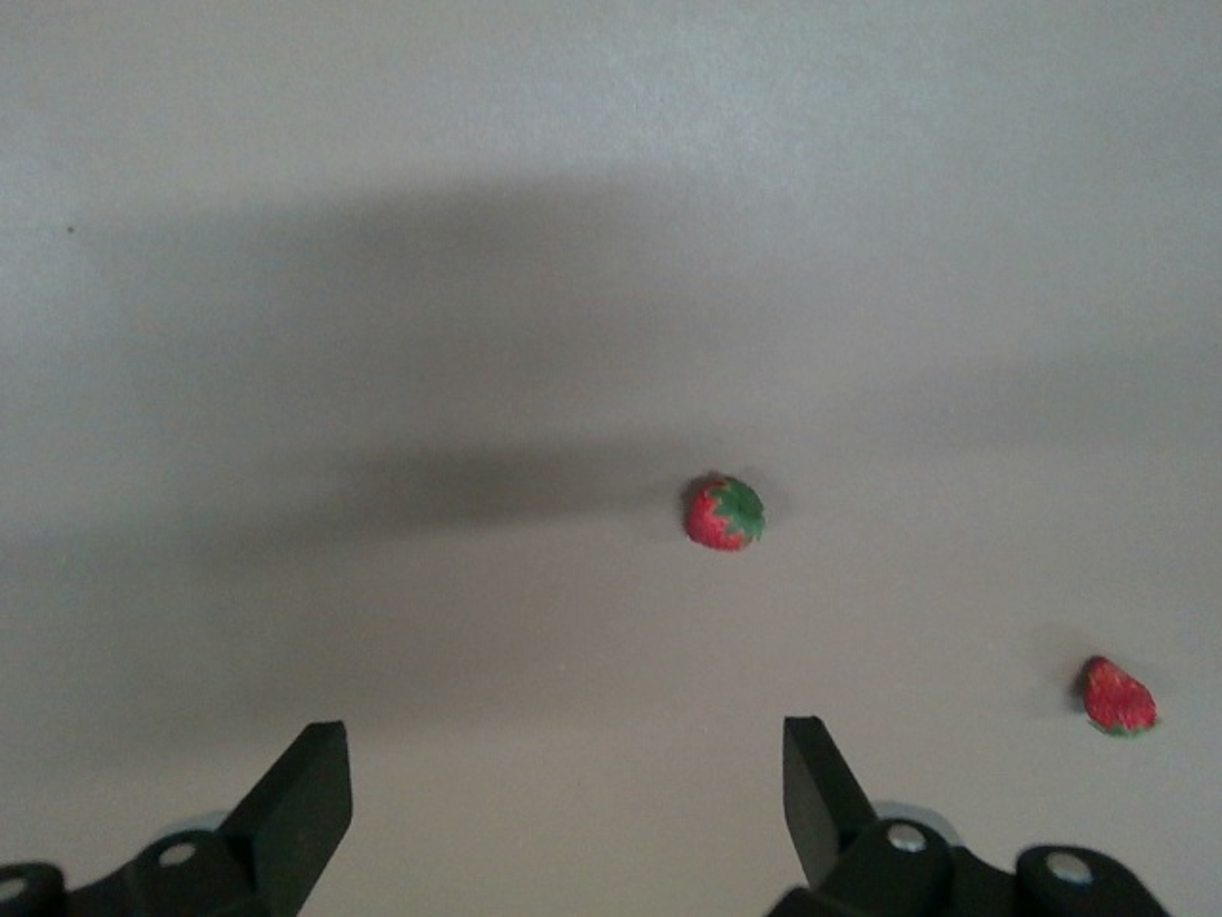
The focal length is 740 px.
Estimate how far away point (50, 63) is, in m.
0.27
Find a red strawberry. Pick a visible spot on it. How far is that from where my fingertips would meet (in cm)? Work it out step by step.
Where the fingertips would meet: pixel (567, 730), depth ~ 16.4 cm
Red strawberry: pixel (722, 520), depth ~ 32.6 cm
Forward = object depth - fingertip depth = 32.6 - 16.4 = 16.2 cm
Right of the fingertips ~ 5.8 cm
Down from the fingertips ~ -3.4 cm
Total distance = sqrt(forward**2 + right**2 + down**2) = sqrt(16.2**2 + 5.8**2 + (-3.4)**2) = 17.5 cm
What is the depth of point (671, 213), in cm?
29.5
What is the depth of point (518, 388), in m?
0.32
